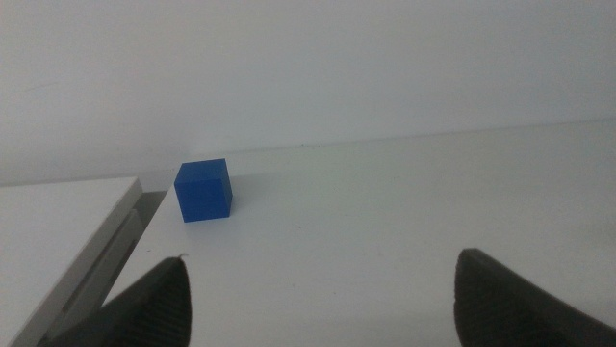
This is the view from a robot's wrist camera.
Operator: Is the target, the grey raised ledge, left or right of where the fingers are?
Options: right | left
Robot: left
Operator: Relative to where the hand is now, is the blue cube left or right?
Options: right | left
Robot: left
